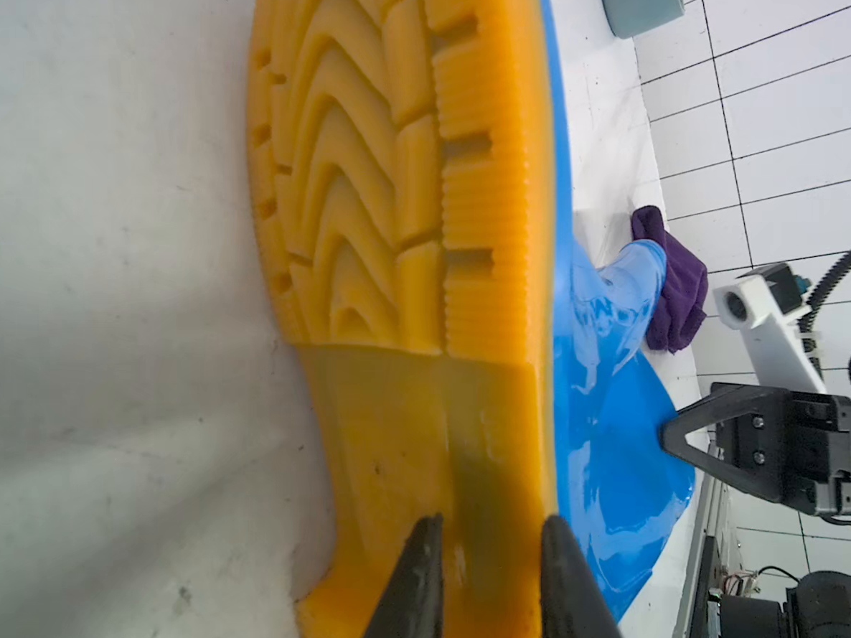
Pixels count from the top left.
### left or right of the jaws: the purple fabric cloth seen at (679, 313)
Right.

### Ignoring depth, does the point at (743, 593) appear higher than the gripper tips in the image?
No.

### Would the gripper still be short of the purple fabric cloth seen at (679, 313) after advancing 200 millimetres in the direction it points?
Yes.

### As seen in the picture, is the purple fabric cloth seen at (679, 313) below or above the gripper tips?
Above.

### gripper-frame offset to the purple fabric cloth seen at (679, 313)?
Right: 201 millimetres / down: 164 millimetres / forward: 333 millimetres.

